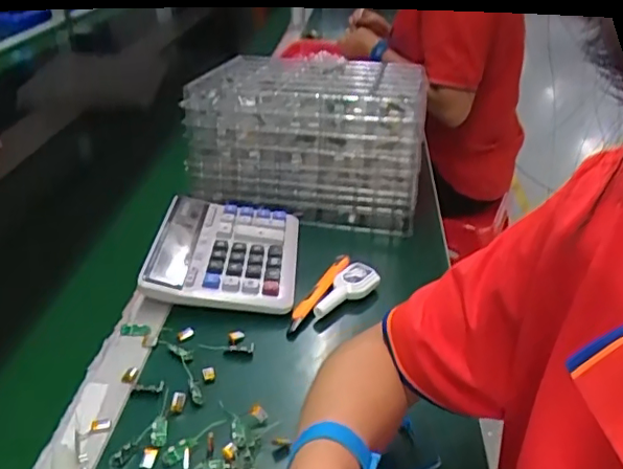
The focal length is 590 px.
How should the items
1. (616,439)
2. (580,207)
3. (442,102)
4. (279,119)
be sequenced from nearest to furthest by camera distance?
(616,439), (580,207), (279,119), (442,102)

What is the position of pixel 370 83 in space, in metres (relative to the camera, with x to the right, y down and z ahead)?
(0.079, -0.201, 0.787)

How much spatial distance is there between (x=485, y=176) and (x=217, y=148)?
2.103ft

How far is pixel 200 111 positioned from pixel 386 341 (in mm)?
430

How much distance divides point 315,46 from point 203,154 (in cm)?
82.2

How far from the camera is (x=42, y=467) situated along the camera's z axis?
0.448 meters

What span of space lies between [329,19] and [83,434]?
145.5cm

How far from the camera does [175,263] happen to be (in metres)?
0.923

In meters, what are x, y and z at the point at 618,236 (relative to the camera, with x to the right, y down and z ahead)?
(0.146, 0.001, 0.282)

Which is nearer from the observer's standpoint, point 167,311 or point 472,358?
point 472,358

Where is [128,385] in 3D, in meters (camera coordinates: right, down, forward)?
(-0.159, 0.131, 0.513)

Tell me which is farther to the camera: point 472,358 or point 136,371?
point 136,371

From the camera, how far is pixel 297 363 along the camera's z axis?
0.554 metres

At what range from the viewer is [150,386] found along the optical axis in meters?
0.505

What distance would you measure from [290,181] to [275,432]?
0.341m

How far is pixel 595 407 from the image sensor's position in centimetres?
23.9

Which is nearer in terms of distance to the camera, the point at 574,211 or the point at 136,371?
the point at 574,211

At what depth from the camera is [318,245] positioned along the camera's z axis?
28.28 inches

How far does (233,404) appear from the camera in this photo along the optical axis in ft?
1.635

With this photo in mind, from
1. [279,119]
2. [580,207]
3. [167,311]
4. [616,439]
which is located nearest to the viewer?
[616,439]

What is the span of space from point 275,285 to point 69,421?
0.743ft

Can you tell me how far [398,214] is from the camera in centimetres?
73.5

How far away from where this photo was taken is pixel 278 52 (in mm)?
1299
